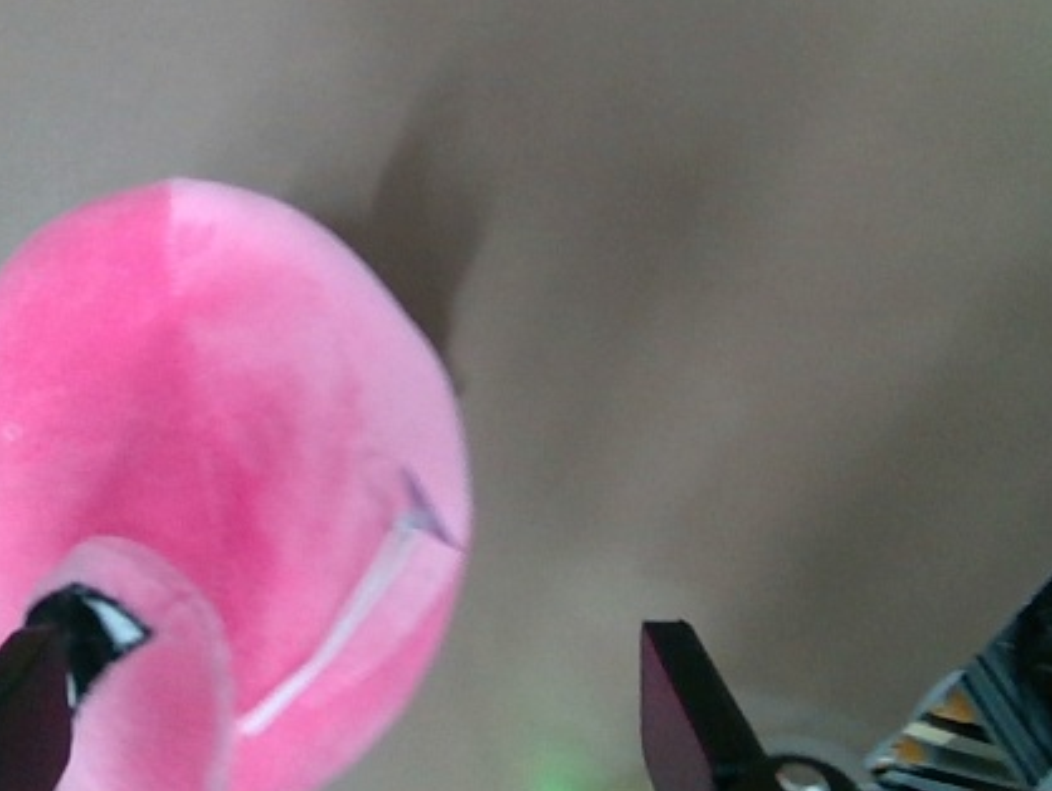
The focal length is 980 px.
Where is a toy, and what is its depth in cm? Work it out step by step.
Location: (200, 459)
Opposite edges: (60, 220), (326, 785)
Span in the image = sqrt((326 - 60)^2 + (785 - 220)^2) = 624 px
True span: about 12.7 cm
Depth = focal length * true span / span in the image = 980 * 12.7 / 624 = 19.9 cm
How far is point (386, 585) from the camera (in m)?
0.198
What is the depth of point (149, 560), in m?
0.180
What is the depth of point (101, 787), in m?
0.166
